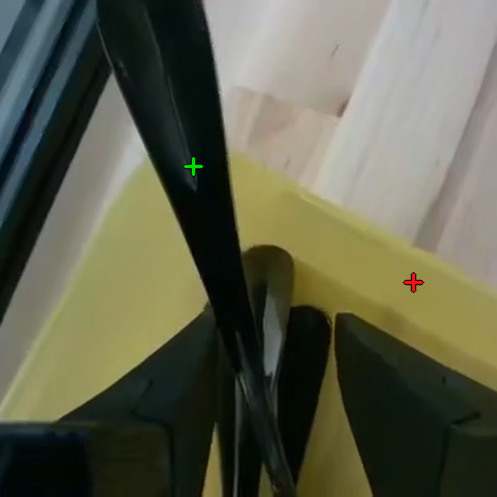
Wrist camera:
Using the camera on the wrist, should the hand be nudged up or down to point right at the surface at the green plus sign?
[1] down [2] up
2
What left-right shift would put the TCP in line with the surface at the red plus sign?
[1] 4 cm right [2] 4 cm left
1
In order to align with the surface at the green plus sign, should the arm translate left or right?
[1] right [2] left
2
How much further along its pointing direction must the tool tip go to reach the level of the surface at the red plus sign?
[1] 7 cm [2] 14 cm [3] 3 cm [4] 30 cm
3
